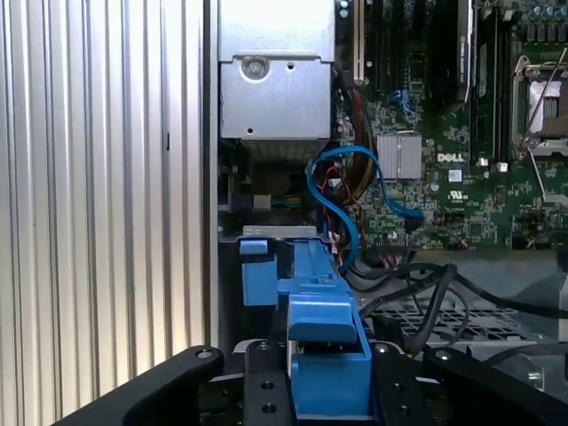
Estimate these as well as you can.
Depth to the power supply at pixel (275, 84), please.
Estimated at 198 millimeters.
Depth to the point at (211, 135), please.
Estimated at 197 millimeters.
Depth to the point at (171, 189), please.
Estimated at 362 millimeters.
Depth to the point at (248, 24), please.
Estimated at 196 millimeters.
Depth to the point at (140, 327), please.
Estimated at 363 millimeters.
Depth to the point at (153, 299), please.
Estimated at 363 millimeters.
